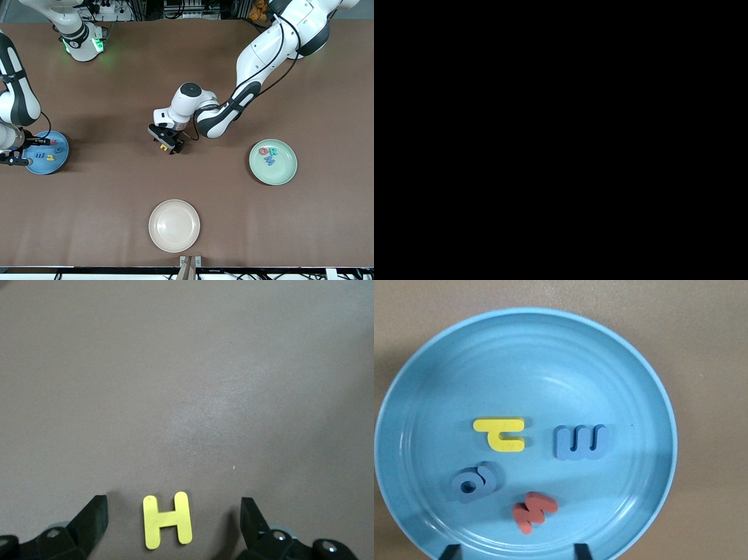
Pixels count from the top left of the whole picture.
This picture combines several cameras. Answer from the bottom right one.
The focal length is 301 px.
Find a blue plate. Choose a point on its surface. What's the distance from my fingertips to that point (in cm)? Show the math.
Where the fingertips would meet: at (517, 555), depth ~ 16.4 cm
Blue plate: at (405, 415), depth ~ 18.9 cm
Forward = object depth - fingertip depth = 18.9 - 16.4 = 2.5 cm
Right of the fingertips ~ -7.3 cm
Down from the fingertips ~ -7.9 cm
Distance = sqrt(forward**2 + right**2 + down**2) = sqrt(2.5**2 + (-7.3)**2 + (-7.9)**2) = 11.0 cm
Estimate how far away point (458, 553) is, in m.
0.149
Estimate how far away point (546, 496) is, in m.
0.227
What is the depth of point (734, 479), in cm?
23.7
